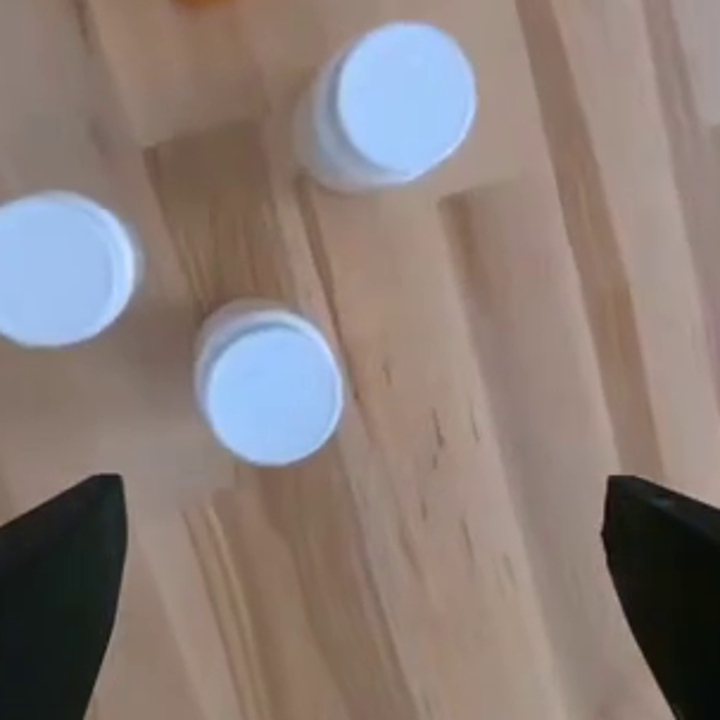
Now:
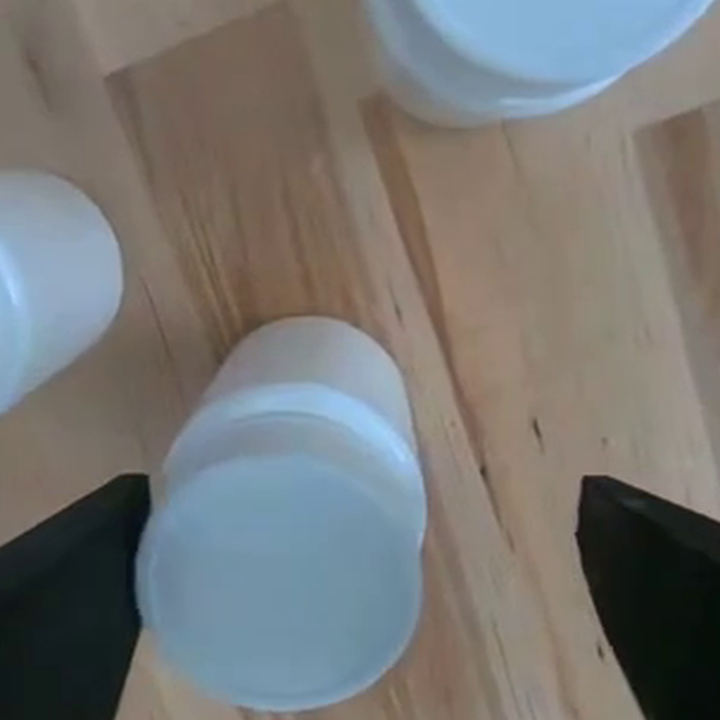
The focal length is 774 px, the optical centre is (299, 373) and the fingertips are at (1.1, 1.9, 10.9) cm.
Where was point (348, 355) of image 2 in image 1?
[289, 311]
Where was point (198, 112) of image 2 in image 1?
[196, 174]
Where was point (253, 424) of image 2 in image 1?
[254, 326]
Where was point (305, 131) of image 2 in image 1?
[258, 191]
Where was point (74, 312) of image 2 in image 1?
[137, 279]
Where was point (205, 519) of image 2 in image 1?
[245, 362]
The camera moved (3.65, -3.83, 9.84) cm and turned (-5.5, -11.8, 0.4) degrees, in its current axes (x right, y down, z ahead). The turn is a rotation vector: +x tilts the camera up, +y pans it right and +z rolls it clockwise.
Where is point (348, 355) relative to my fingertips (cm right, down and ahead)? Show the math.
In image 1: (289, 311)
Lens distortion: small
Corrected for the turn = (289, 311) rotated by (5.5, 11.8, -0.4) degrees = (451, 233)
Shift in y = 233 − 355 = -122 px
Pixels from centre = 233 − 373 = -140 px
Depth = (focal length × move down − pixels from centre × move ahead) / shift = (774 × (-3.83) − (-140) × 9.84) / (-122) = (-2964.42 − (-1377.6)) / (-122) = -1586.82 / (-122) = 13.0 cm
Right of the camera = (x − centre x) × depth / focal length = (348 − 299) × 13.0 / 774 = 0.8 cm
Down from the camera = (y − centre y) × depth / focal length = (355 − 373) × 13.0 / 774 = -0.3 cm
Offset = (right, down, depth) − fingertips = (0.8, -0.3, 13.0) − (1.1, 1.9, 10.9) = (-0.3, -2.2, 2.1) cm
Would the fingertips close on that exact spot? no
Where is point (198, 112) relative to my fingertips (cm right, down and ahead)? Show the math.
In image 1: (196, 174)
Lens distortion: small
Corrected for the turn = (196, 174) rotated by (5.5, 11.8, -0.4) degrees = (354, 94)
Shift in x = 354 − 198 = 156 px
Pixels from centre = 354 − 299 = 55 px
Depth = (focal length × move right − pixels from centre × move ahead) / shift = (774 × 3.65 − 55 × 9.84) / 156 = (2825.1 − 541.2) / 156 = 2283.9 / 156 = 14.6 cm
Right of the camera = (x − centre x) × depth / focal length = (198 − 299) × 14.6 / 774 = -1.9 cm
Down from the camera = (y − centre y) × depth / focal length = (112 − 373) × 14.6 / 774 = -4.9 cm
Offset = (right, down, depth) − fingertips = (-1.9, -4.9, 14.6) − (1.1, 1.9, 10.9) = (-3.0, -6.8, 3.7) cm
Would the fingertips close on that exact spot? no
